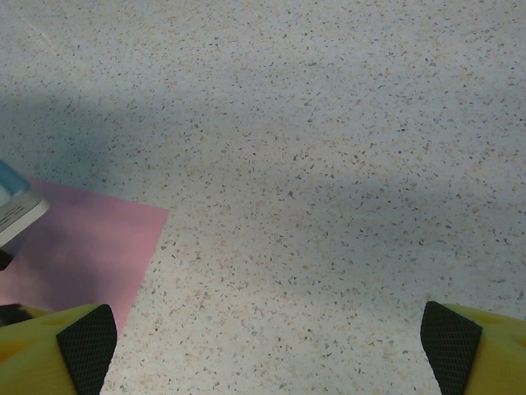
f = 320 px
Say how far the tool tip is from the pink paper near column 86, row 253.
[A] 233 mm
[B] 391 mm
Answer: [A] 233 mm
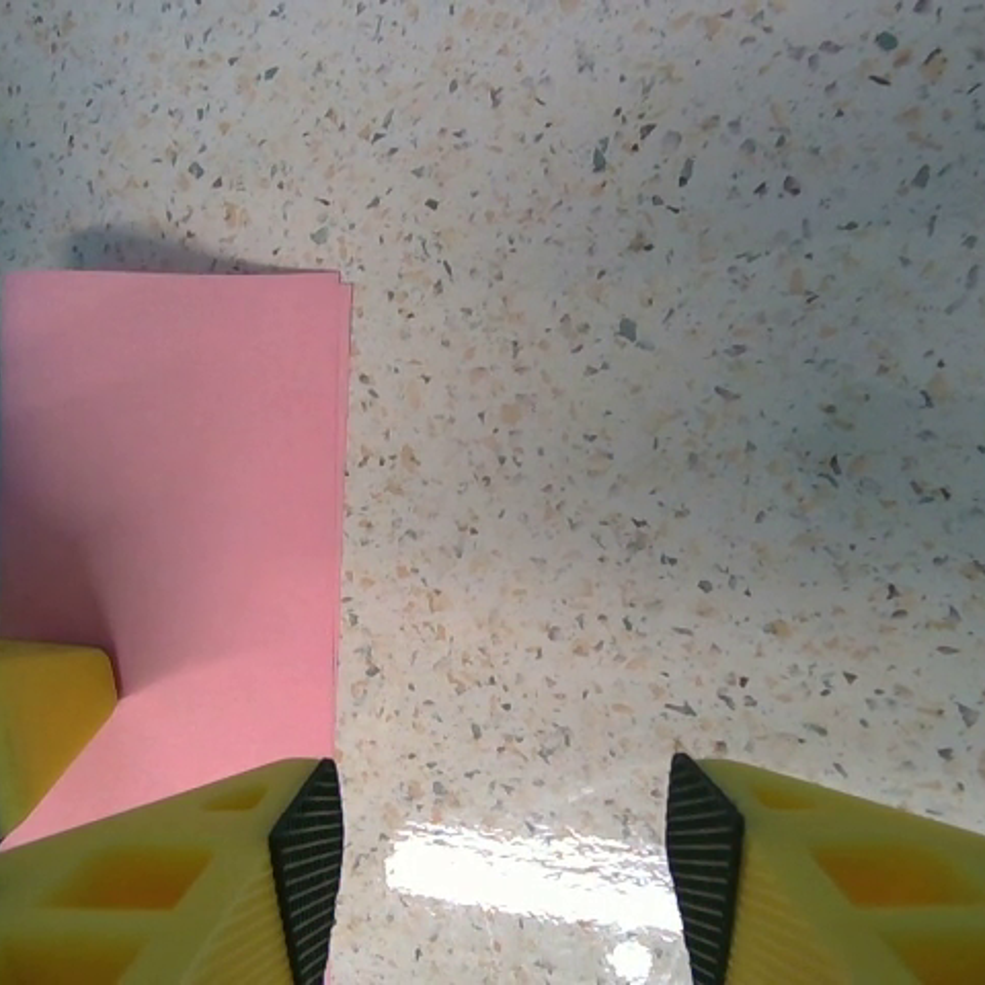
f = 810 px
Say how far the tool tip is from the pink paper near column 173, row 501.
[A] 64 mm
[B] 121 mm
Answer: [B] 121 mm
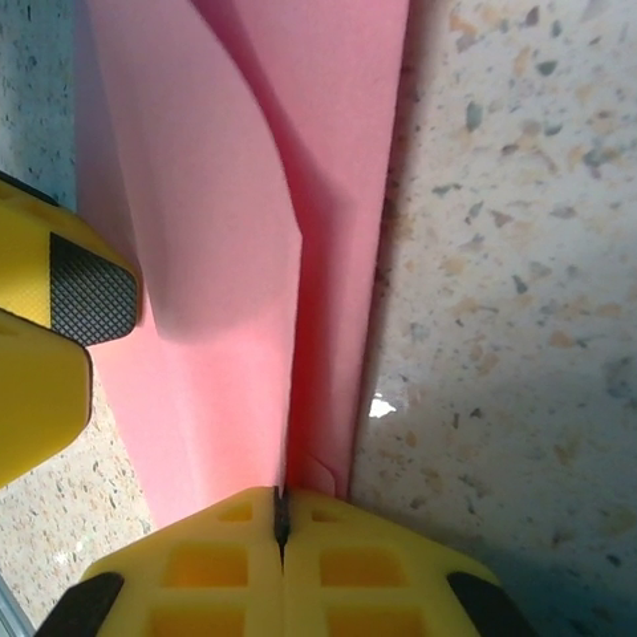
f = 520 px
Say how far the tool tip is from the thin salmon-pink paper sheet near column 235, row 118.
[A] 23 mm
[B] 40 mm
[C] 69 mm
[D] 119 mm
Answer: [C] 69 mm
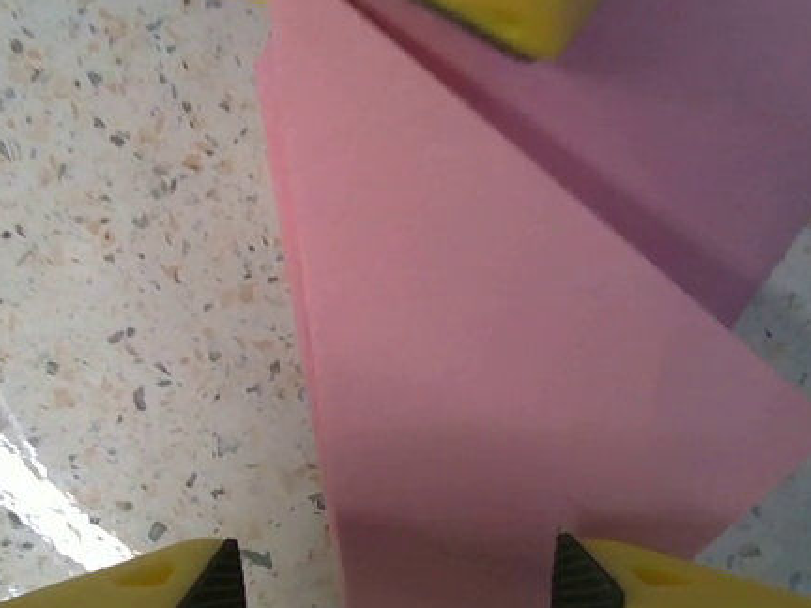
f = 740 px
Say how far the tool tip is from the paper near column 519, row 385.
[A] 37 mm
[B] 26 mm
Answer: [A] 37 mm
